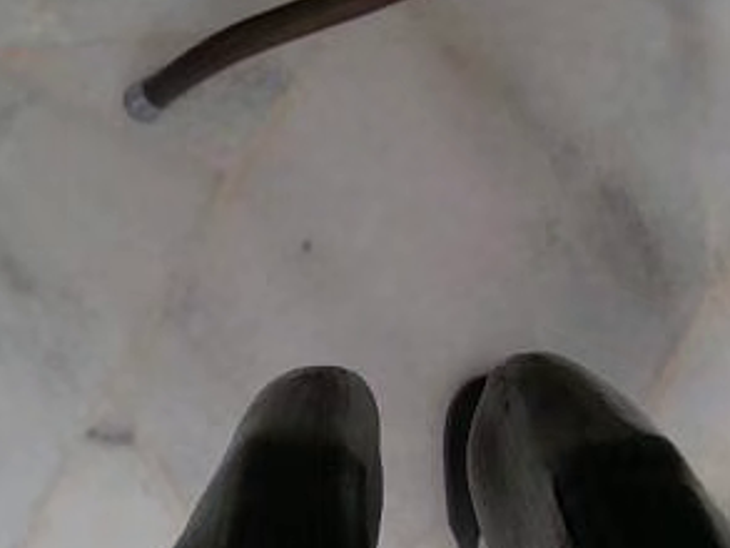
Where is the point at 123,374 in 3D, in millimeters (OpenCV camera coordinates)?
(-156, 66, 660)

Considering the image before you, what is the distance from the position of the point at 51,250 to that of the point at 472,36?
30.8 centimetres

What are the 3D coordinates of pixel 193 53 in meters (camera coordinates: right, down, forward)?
(-0.101, -0.129, 0.611)

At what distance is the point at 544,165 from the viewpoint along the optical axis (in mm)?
660

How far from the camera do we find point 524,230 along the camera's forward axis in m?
0.655

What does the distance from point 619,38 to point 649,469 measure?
63.6 centimetres

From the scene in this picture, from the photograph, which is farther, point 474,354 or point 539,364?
point 474,354

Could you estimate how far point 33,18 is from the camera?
27.30 inches

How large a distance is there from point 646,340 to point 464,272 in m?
0.122

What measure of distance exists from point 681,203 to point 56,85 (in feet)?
1.363

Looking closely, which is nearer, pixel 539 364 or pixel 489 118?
pixel 539 364

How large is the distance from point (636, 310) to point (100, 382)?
0.346m

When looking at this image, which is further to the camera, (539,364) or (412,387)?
(412,387)

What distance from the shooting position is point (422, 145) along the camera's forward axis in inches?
26.15

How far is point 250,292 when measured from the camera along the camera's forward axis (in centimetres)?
66.0

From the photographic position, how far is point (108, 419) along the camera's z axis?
2.157ft

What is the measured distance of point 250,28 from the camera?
583 mm

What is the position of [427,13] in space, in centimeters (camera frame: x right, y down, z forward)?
(4.1, -16.8, 67.4)

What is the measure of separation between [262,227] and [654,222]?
249 millimetres

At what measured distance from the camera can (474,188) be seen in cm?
66.0

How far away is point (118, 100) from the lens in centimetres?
68.2
